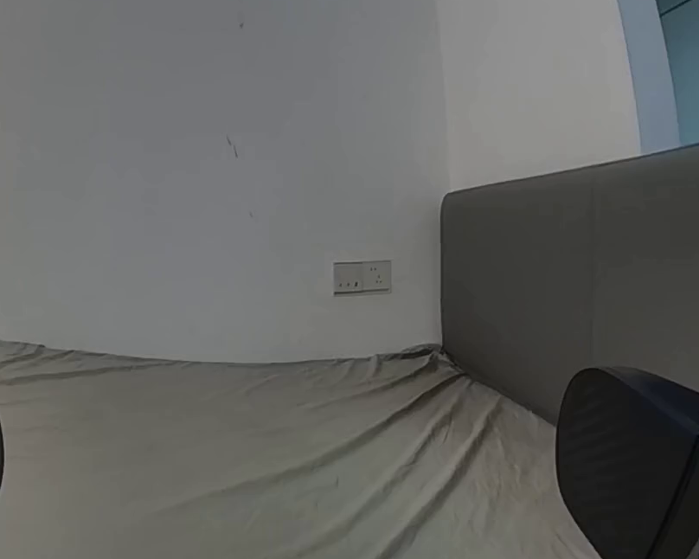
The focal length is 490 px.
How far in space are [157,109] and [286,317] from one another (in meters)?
0.737

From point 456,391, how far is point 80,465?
838mm

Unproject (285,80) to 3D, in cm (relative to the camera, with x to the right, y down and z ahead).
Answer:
(-18.9, -59.8, 139.2)

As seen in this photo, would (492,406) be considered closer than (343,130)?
Yes

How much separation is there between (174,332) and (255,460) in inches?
26.88

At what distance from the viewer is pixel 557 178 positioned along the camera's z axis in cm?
88.4

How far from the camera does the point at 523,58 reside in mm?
1033

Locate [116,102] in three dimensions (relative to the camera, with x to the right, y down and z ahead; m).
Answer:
(-0.704, -0.508, 1.291)

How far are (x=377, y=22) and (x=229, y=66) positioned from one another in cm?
50.9

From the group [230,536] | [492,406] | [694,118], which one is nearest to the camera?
[230,536]

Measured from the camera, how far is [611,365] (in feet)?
2.473

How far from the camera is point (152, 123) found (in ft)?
4.344

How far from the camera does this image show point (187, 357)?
142.9 centimetres

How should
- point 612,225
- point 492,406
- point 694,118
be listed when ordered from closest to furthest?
point 612,225, point 492,406, point 694,118

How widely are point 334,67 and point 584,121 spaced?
838 millimetres

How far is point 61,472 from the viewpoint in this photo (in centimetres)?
69.6

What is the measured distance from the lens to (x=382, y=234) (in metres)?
1.504

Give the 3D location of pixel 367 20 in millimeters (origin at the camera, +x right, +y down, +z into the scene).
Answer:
(74, -822, 1423)

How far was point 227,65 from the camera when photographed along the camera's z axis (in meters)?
1.349

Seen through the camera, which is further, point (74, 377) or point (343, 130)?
point (343, 130)

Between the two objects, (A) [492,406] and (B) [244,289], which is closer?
(A) [492,406]

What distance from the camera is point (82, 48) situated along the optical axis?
48.97 inches

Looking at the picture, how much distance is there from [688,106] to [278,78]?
17.827 feet
